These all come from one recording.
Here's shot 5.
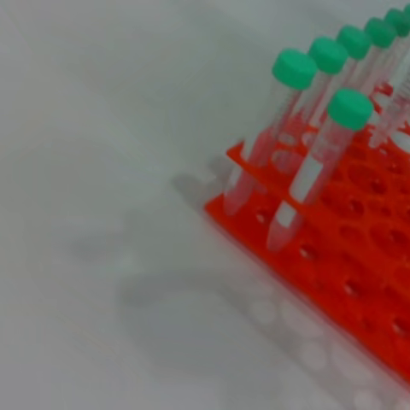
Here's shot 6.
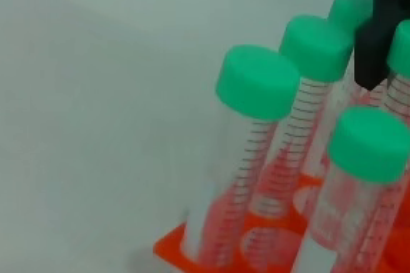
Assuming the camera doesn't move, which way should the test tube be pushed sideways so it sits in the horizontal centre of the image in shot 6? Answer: left
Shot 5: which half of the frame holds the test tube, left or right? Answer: right
